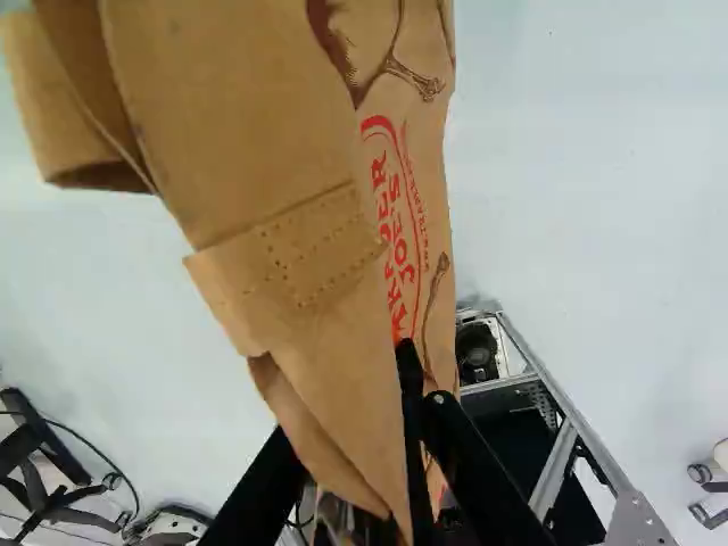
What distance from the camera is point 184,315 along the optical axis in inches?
32.21

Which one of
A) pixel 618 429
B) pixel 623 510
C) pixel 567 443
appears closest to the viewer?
pixel 623 510

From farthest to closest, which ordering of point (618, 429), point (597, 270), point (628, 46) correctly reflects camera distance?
point (618, 429), point (597, 270), point (628, 46)

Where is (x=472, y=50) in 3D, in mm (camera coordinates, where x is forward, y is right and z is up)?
(526, 191, 462)

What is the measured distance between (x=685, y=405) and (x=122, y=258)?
1871mm

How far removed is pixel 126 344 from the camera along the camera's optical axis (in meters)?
0.874

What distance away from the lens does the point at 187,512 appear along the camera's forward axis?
1.270 meters

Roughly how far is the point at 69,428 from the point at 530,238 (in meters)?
1.843

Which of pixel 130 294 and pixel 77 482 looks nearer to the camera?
pixel 130 294

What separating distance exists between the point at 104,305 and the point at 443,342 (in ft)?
3.432

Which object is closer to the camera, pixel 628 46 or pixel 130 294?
pixel 628 46

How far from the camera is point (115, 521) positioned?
1.310 meters

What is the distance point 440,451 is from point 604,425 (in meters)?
1.243

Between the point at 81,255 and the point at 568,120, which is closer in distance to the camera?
the point at 568,120

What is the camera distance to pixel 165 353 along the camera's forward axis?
88.4cm

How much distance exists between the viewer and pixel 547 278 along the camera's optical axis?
28.71 inches

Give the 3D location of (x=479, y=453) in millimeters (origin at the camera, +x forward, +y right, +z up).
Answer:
(100, 38, -62)

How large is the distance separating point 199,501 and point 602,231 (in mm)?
1904

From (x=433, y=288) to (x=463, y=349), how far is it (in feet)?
1.472

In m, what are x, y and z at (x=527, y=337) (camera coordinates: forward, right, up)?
(0.809, 0.453, -0.156)

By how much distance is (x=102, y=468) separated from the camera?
46.10 inches

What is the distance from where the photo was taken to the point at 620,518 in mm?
272

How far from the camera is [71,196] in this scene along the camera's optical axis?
2.185 feet
